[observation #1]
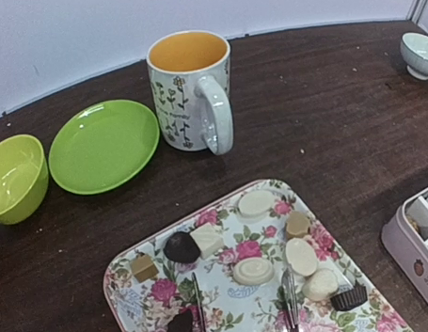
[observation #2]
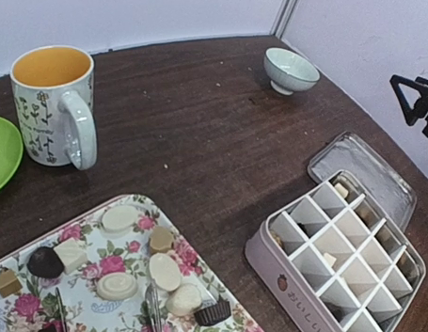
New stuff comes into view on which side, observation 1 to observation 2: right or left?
Right.
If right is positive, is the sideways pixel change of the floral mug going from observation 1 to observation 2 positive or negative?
Negative.
